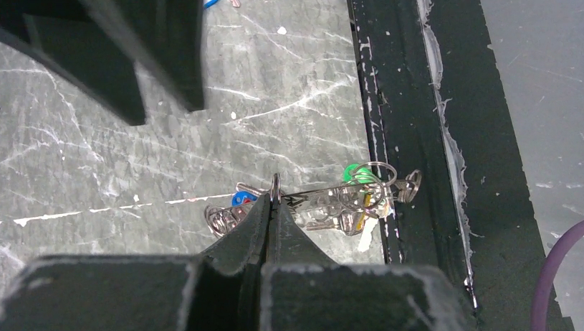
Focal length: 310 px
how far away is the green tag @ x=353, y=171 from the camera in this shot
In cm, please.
29
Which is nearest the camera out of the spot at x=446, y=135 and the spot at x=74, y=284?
spot at x=74, y=284
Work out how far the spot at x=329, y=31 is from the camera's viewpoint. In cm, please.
32
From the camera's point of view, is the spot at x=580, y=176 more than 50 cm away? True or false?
False
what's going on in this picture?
a dark gripper is over a bunch of keys with metal rings and colored bits, lying on a grey marbled surface next to a black edge.
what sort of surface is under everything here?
a grey marbled surface with white veins
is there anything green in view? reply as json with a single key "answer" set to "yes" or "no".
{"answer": "yes"}
